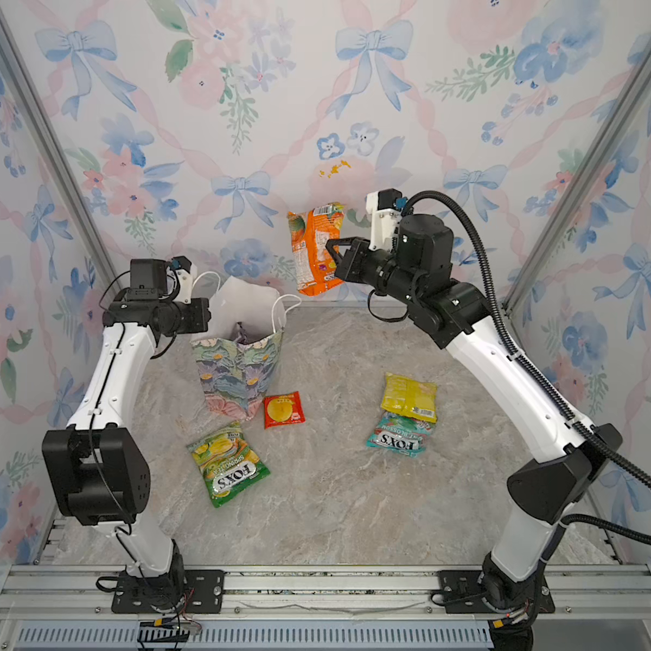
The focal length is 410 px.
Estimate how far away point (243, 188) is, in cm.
98.9
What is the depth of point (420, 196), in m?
0.558
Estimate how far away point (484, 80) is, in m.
0.814
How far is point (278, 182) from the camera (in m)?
0.977
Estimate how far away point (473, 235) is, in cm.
48.6
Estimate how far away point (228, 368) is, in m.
0.867
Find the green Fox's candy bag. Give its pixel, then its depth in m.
(230, 466), 0.882 m
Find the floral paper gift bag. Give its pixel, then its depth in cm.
(237, 358), 82.8 cm
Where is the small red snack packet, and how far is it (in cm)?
(281, 410), 98.9 cm
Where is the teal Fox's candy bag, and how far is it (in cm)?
(406, 435), 91.9 cm
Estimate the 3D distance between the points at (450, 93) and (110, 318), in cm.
79.5
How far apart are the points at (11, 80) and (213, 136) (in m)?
0.381
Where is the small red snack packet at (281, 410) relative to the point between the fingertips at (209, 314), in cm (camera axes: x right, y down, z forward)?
15.3, 22.5, 11.6
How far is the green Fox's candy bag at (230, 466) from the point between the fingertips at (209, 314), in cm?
33.3
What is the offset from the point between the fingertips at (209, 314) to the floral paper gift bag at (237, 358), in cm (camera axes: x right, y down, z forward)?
6.8, 9.3, -4.5
